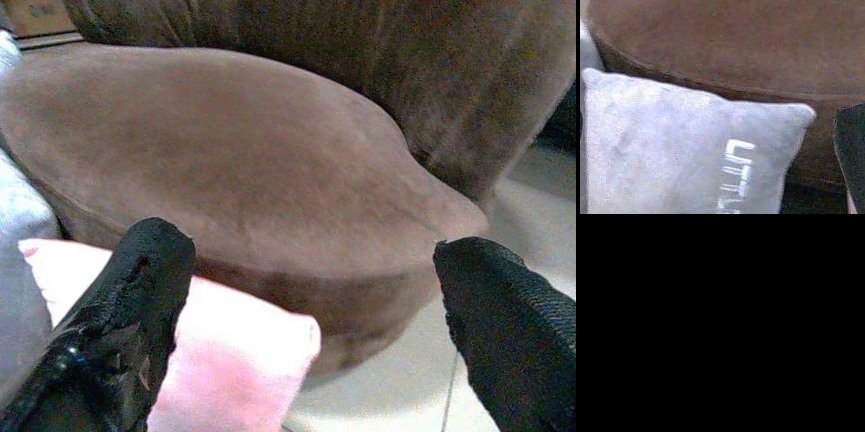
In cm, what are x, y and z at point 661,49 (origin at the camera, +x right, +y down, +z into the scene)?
(-7.5, -7.1, 50.0)

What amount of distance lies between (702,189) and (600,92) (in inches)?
7.12

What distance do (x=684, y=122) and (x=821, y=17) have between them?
18.5 cm

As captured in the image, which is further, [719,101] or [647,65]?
[647,65]

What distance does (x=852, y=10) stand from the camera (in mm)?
444

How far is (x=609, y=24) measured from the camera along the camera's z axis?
57.4 centimetres

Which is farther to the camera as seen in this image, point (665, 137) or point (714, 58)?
point (714, 58)

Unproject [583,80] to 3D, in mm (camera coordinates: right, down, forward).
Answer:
(-191, -36, 546)

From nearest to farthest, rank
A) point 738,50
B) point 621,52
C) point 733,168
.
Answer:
point 733,168 < point 738,50 < point 621,52

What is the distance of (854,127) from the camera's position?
96mm

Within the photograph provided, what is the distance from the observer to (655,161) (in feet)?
1.345

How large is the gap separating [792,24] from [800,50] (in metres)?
0.035

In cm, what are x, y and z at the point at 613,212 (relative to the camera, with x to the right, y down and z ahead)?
(-11.8, 11.5, 44.0)

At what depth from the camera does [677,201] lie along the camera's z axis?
1.314ft

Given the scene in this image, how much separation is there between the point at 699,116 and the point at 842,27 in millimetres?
175

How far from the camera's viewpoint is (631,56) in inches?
20.94

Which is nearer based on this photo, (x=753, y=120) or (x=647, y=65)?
(x=753, y=120)

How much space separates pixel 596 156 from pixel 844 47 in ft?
0.964

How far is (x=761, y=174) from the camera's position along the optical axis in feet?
1.294

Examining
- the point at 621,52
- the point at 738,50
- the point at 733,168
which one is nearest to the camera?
the point at 733,168

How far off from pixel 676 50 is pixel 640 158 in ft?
0.465

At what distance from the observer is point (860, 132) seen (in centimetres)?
9.3

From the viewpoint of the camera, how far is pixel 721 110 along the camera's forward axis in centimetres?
40.5
